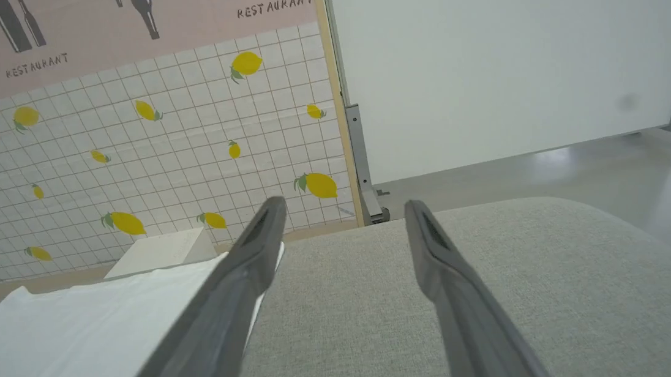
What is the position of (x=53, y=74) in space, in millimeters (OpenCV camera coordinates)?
(-697, -280, 704)

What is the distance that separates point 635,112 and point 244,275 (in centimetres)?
143.9

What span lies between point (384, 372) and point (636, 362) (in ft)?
0.56

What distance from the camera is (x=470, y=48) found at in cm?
89.1

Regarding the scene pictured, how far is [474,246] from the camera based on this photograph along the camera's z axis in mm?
319

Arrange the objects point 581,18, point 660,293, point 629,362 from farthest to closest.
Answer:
point 581,18, point 660,293, point 629,362

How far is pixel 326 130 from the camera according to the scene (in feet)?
2.62

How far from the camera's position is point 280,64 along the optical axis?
72.0 cm

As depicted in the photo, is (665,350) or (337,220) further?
(337,220)

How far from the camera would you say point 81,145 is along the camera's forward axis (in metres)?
0.79

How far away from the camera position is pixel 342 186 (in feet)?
2.88

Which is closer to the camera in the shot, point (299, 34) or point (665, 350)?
point (665, 350)

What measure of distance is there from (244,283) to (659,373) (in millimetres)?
276

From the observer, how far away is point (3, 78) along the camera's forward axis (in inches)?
27.51

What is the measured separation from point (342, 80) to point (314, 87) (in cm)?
19.0

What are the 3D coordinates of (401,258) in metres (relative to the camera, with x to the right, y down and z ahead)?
(0.069, 0.073, 0.318)

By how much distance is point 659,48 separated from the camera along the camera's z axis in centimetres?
90.4

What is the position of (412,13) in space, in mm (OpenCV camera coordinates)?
(222, -500, 841)

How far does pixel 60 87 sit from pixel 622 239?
111.5 cm

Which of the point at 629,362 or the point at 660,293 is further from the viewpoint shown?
the point at 660,293

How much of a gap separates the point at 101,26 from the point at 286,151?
0.52 m

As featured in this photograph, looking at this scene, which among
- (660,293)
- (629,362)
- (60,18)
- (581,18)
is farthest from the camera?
(581,18)

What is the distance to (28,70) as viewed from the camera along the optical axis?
27.35 inches
